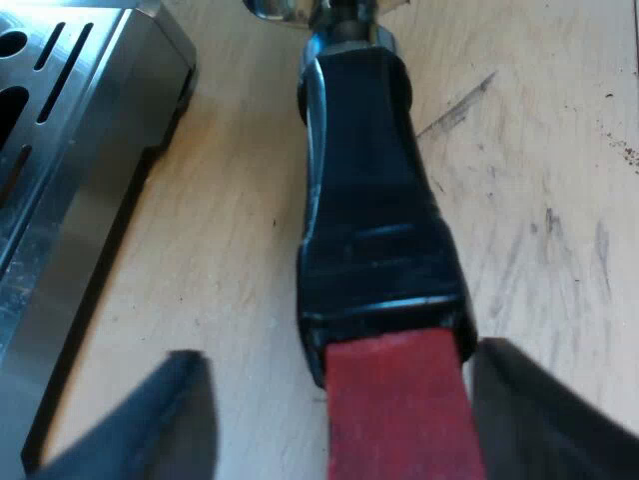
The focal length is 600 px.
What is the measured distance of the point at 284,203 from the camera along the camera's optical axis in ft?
1.025

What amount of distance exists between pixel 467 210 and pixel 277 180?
100 millimetres

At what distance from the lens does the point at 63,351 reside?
28.2cm

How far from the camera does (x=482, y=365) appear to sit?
0.361 feet

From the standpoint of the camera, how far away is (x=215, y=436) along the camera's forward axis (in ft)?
0.400

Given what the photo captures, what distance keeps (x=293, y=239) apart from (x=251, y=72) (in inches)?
4.86

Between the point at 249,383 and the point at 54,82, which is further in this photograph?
the point at 54,82

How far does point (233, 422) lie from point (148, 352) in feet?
0.176

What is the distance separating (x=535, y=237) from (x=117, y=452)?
24.3 centimetres

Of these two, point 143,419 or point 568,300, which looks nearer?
point 143,419

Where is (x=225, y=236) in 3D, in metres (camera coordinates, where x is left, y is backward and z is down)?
(0.052, -0.306, -0.010)

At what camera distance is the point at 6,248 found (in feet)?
0.808

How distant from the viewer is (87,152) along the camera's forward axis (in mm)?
273

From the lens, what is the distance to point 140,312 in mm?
289

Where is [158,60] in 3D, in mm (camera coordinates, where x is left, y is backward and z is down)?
(88, -317, -101)

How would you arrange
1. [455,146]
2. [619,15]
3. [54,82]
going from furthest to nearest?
[619,15], [455,146], [54,82]

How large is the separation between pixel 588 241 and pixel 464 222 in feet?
0.184

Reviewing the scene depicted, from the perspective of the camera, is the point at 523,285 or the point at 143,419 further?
the point at 523,285

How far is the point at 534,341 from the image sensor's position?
0.855 ft

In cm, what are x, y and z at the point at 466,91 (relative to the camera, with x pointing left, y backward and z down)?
(-7.7, -33.8, -9.1)

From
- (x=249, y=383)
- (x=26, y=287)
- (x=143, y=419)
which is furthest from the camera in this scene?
(x=249, y=383)

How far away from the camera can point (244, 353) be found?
0.272 m
